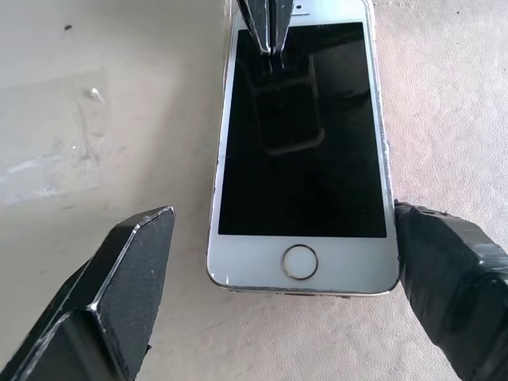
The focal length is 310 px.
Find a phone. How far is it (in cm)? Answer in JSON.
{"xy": [302, 218], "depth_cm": 9.9}
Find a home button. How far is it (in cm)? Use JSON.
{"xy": [298, 258], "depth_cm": 9.4}
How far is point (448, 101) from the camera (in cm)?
12.4
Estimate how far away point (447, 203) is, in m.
0.113
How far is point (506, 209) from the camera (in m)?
0.111
